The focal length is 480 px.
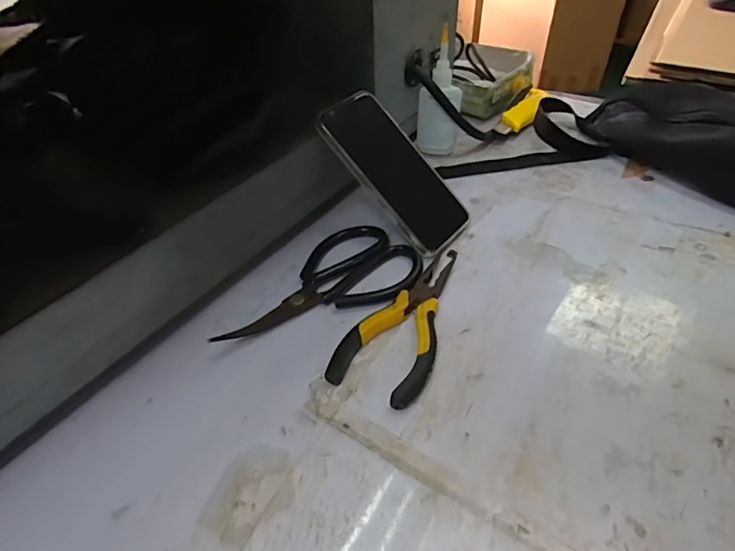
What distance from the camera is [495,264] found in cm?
42.7

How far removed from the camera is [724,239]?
442 mm

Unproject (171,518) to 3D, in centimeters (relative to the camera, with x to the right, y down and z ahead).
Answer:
(-11.3, 14.0, 27.7)

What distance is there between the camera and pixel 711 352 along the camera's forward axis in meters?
0.345

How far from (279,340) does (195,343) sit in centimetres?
6.5

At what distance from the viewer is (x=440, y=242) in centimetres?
43.9

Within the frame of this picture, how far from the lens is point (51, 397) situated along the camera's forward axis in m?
0.295

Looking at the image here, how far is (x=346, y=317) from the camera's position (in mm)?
387

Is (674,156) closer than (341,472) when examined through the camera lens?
No

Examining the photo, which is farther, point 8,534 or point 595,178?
point 595,178

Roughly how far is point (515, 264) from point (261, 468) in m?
0.271

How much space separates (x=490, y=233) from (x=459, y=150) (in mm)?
178

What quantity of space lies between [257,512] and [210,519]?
28 millimetres

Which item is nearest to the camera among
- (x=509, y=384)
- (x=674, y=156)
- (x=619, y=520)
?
(x=619, y=520)

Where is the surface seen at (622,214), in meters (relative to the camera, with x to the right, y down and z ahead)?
(0.254, -0.061, 0.477)

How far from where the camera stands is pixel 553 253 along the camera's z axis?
437 millimetres

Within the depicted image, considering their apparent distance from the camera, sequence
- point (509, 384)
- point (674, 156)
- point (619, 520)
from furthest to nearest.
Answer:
point (674, 156), point (509, 384), point (619, 520)

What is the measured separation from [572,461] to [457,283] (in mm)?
168

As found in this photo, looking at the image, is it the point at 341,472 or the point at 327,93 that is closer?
the point at 341,472

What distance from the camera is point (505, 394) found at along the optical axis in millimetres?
330

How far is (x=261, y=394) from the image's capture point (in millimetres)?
334

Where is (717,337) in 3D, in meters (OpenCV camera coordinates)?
(0.258, 0.046, 0.354)

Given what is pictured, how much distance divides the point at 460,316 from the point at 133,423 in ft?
0.815
